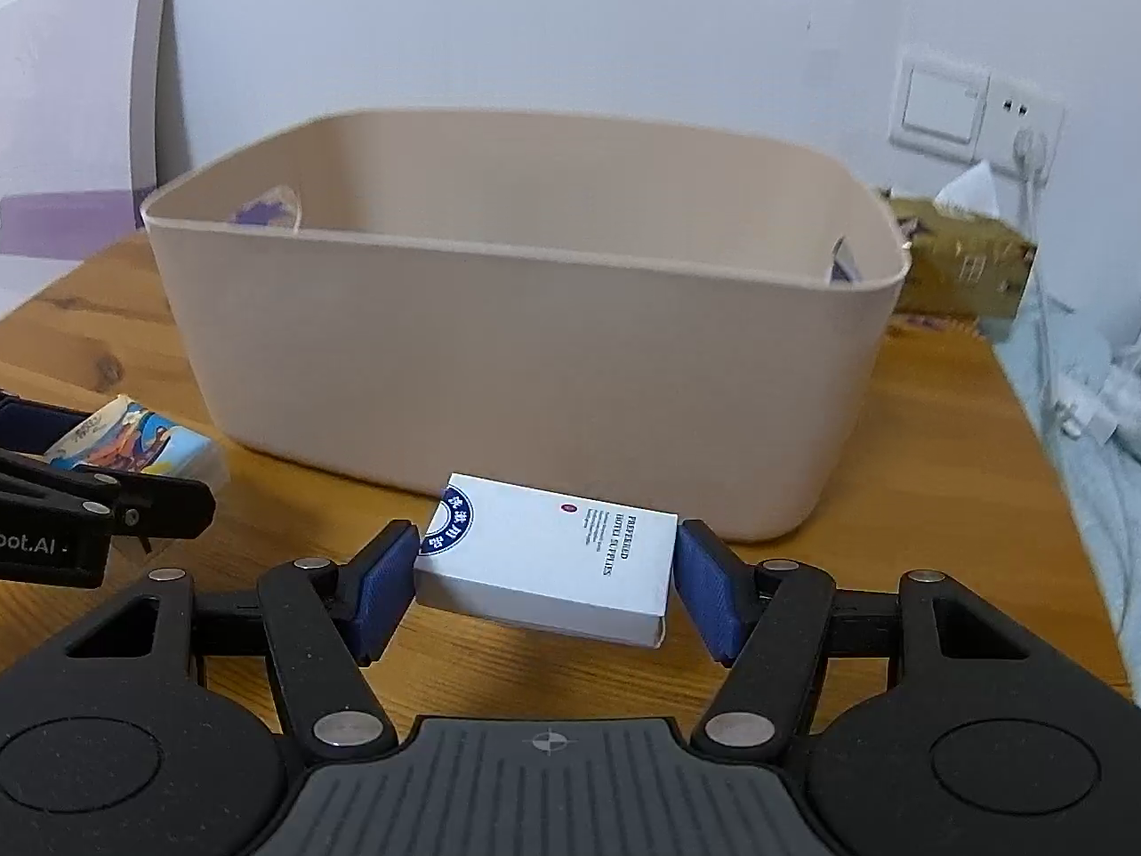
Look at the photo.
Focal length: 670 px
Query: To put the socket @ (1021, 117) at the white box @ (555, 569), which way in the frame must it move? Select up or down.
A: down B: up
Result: A: down
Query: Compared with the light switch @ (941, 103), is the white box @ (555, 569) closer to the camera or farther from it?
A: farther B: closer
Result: B: closer
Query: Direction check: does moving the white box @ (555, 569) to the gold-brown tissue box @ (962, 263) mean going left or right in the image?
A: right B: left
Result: A: right
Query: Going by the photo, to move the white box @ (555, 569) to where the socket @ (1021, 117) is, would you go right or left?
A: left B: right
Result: B: right
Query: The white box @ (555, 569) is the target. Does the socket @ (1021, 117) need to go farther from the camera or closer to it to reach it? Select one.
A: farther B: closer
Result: B: closer
